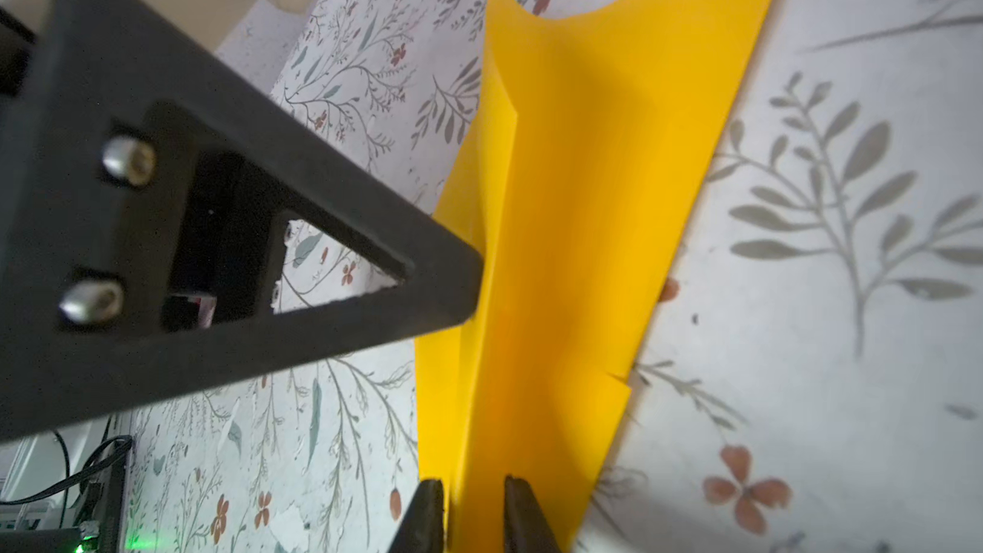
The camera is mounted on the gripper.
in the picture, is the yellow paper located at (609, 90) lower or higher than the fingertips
higher
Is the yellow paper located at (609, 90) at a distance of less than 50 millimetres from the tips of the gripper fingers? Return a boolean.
false
